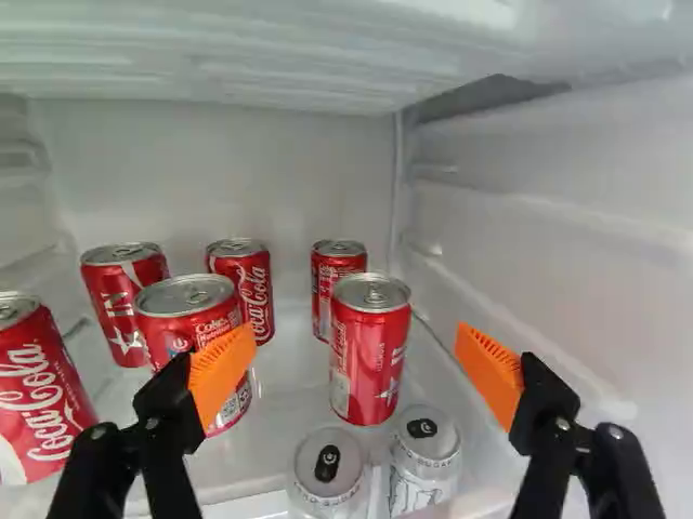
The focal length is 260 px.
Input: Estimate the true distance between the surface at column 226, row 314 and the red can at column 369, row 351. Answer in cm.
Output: 9.1 centimeters
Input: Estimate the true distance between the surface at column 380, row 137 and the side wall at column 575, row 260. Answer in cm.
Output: 25.6 centimeters
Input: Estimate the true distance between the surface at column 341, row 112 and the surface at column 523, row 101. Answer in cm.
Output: 18.2 centimeters
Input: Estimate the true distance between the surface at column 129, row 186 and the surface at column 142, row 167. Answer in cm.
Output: 2.5 centimeters
